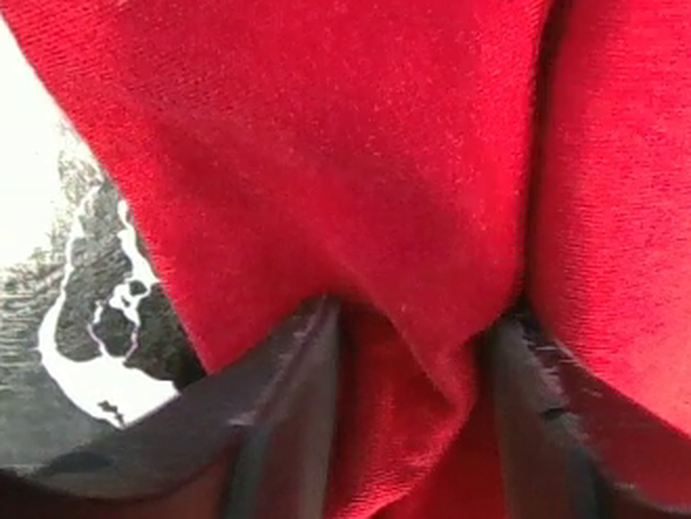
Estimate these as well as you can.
Query: Range to the point at (451, 277)? Answer in metres. No need to be exact.
Result: Around 0.13 meters.
Query: Tell me the distance from the camera to the point at (501, 346). Answer in metres. No need to be exact.
Result: Approximately 0.13 meters.
Query: How much distance separates the camera from the point at (648, 143)? Answer in metres. No need to be exact.
Result: Looks like 0.12 meters.
Query: What's the camera's distance to the point at (459, 482)? Answer in metres. No need to be exact.
Result: 0.15 meters.
